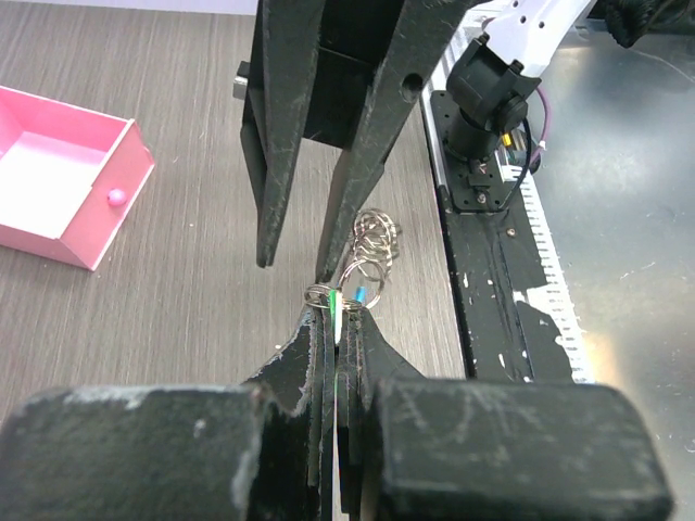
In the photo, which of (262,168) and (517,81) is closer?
(262,168)

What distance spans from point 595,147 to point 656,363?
300 mm

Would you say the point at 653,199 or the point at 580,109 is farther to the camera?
the point at 580,109

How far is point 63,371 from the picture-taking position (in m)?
0.399

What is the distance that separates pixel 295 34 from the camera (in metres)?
0.142

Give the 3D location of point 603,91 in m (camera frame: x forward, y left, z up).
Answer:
(0.640, -0.387, 0.260)

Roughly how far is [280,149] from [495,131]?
382 millimetres

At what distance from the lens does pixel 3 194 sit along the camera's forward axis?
0.467 metres

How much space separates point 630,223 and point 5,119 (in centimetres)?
75.6

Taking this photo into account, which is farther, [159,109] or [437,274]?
[159,109]

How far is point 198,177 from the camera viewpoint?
509 millimetres

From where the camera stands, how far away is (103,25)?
0.604m

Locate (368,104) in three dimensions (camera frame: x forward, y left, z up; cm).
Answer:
(15.4, -0.7, 5.7)

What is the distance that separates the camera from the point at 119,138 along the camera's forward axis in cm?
42.9

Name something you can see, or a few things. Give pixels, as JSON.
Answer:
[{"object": "keyring", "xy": [376, 234]}, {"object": "green-headed key", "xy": [331, 297]}]

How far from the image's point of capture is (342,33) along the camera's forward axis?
0.539 ft

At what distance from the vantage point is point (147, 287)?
44.3 cm

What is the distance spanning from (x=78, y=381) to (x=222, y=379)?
0.434 ft
